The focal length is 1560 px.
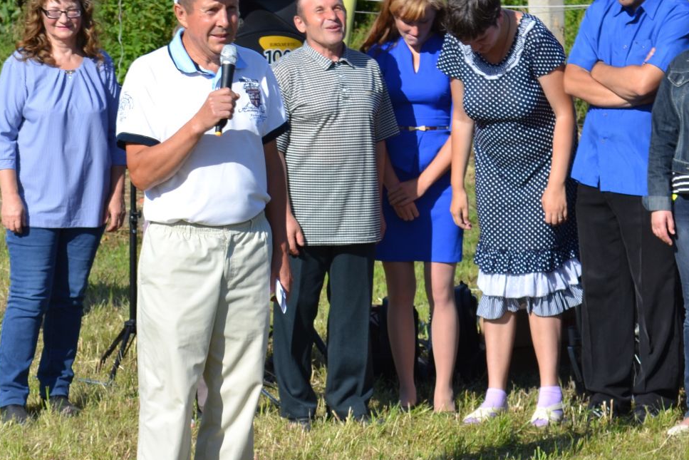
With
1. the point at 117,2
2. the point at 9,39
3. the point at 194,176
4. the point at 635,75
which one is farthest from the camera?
the point at 9,39

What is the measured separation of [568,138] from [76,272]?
8.02 ft

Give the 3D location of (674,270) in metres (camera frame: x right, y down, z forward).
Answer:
(1.54, 0.19, 7.33)

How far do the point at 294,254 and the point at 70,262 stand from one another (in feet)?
3.65

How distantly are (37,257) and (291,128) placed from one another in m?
1.35

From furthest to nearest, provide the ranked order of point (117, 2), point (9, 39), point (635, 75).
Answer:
point (9, 39)
point (117, 2)
point (635, 75)

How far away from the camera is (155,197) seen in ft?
17.3

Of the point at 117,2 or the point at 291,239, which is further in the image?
the point at 117,2

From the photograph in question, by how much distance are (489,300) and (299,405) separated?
3.58ft

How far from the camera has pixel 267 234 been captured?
214 inches

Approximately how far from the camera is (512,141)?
7422 millimetres

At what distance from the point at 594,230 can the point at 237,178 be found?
8.80 ft

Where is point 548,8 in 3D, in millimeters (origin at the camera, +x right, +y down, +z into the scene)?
(1576, -1709, 12144)

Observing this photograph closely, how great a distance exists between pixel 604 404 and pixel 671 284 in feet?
2.29

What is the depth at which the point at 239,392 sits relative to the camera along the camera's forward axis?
5.45 metres

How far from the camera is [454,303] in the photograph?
7800mm

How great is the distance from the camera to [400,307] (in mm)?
7796

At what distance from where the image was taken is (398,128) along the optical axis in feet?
25.0

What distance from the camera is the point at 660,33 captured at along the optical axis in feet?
23.6

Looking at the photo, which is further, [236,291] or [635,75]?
[635,75]

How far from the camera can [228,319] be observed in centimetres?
538

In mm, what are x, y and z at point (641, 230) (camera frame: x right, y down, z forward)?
(1383, 4, 7309)
